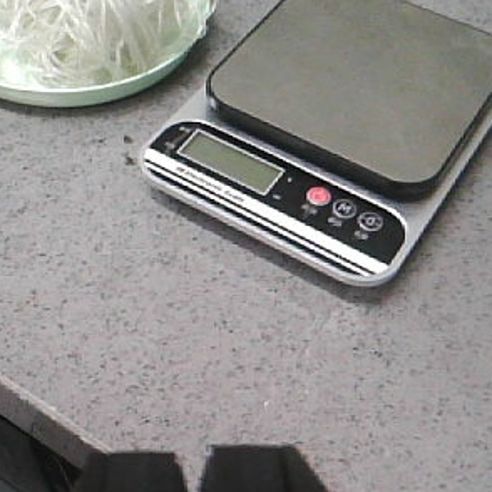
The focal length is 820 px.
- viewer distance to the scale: 42.3 centimeters
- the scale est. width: 14.1 centimeters
